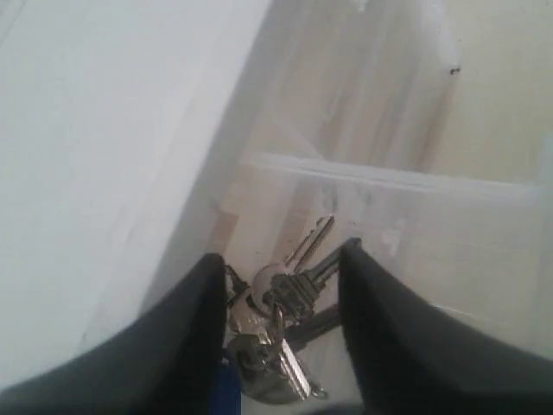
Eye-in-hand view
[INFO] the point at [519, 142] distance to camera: 32.2 centimetres
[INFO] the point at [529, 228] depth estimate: 29.7 centimetres
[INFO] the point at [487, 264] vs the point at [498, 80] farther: the point at [498, 80]
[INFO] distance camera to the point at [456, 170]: 33.8 centimetres
